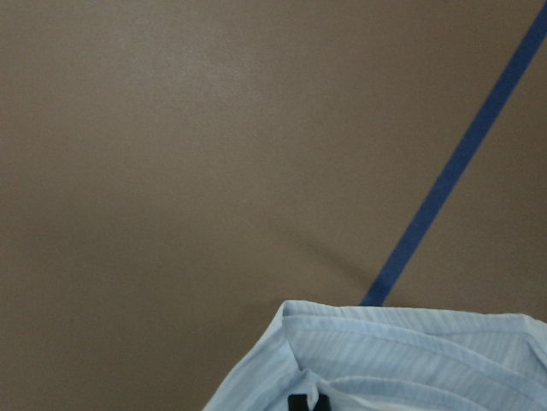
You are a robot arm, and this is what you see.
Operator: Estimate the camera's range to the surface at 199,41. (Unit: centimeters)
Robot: 23.5
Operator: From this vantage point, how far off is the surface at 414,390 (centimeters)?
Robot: 19.5
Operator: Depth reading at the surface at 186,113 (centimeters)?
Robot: 23.2
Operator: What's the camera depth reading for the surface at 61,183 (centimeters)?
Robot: 23.6
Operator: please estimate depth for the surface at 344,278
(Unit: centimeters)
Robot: 21.0
